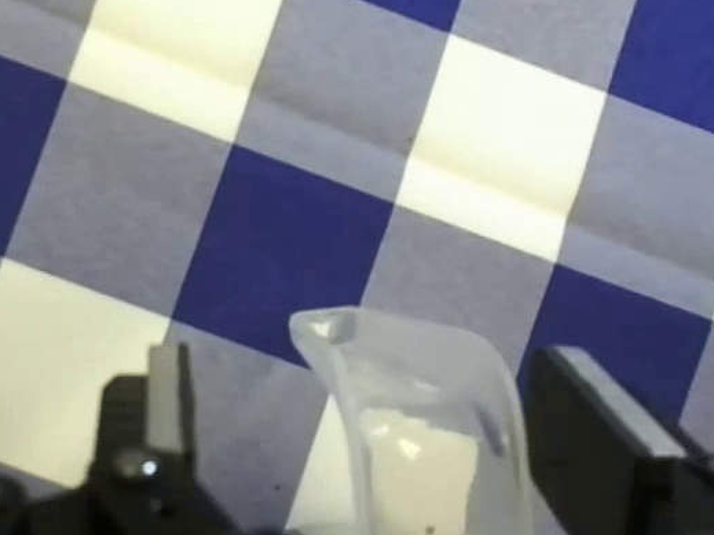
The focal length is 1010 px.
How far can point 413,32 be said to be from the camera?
248 mm

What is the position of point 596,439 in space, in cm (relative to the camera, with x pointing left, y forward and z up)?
(-3.4, 15.4, -2.5)

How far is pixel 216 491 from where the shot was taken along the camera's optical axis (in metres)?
0.227

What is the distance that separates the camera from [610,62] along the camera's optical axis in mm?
260

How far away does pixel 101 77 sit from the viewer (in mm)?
229

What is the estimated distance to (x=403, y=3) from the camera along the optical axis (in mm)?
249

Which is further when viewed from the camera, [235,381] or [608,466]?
[235,381]

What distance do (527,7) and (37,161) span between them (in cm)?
12.3

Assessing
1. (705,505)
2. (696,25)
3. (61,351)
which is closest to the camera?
(705,505)

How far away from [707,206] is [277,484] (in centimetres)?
12.3

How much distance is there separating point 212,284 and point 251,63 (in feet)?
0.173

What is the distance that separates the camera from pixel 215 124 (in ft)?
0.769

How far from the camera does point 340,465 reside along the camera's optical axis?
234mm

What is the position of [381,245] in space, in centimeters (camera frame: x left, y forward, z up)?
(-0.5, 24.2, 0.5)

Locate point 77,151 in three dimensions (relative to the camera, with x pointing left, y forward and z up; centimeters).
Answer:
(6.4, 22.6, 2.7)

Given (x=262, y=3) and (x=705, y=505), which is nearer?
(x=705, y=505)

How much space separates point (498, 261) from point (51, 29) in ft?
0.387

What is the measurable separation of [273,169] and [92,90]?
0.046 metres

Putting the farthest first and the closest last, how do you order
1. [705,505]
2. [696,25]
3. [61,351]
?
1. [696,25]
2. [61,351]
3. [705,505]

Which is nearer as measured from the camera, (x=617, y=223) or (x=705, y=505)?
(x=705, y=505)

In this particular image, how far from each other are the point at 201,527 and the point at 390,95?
0.508 feet

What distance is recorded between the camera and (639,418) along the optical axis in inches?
5.85

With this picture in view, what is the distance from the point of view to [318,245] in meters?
0.238
